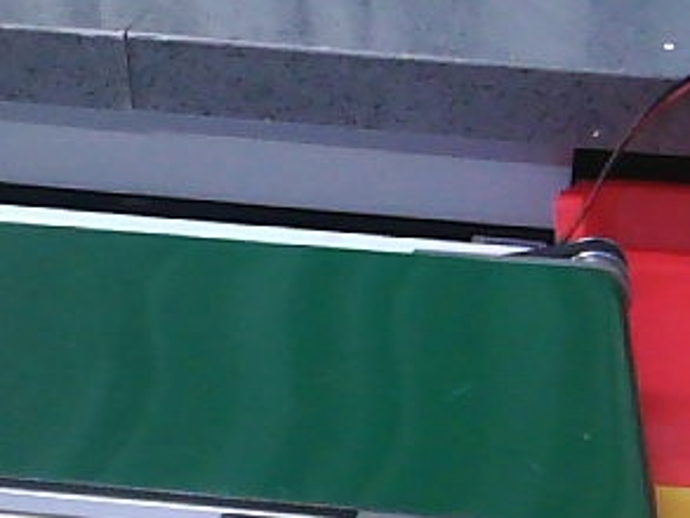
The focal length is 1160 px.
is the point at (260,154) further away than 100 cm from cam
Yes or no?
No.
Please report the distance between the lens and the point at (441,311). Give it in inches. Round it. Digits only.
15
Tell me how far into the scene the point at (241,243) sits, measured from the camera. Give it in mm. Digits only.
426
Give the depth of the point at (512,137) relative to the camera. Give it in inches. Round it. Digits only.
22
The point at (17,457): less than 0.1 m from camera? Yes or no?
No.
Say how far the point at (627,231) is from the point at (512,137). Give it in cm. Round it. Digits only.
8
